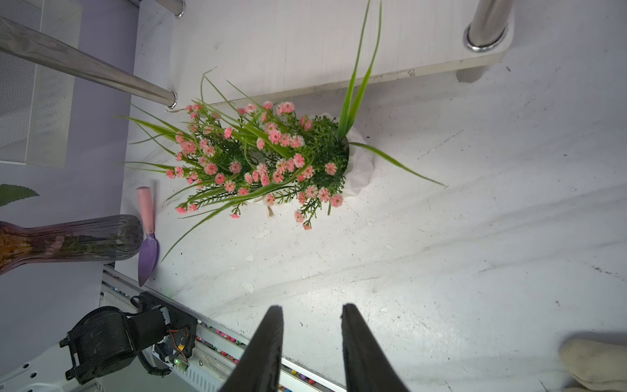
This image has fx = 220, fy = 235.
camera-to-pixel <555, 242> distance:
213 millimetres
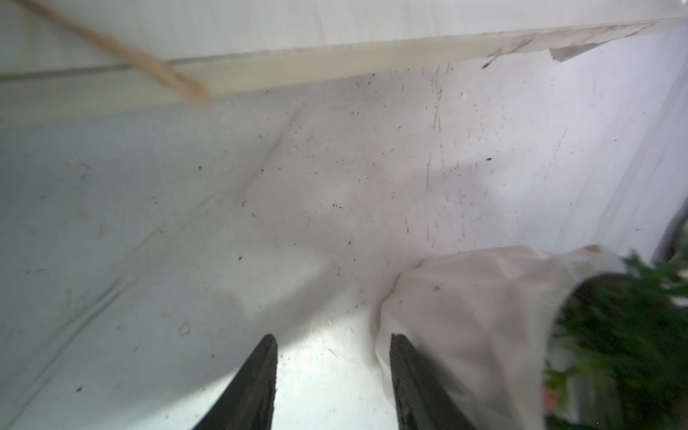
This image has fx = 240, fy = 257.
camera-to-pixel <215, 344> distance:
104 millimetres
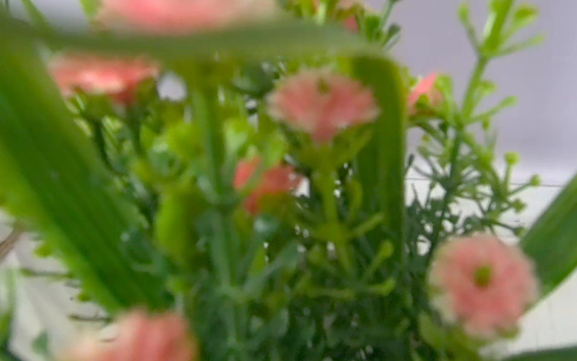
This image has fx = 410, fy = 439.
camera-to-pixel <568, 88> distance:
325 millimetres
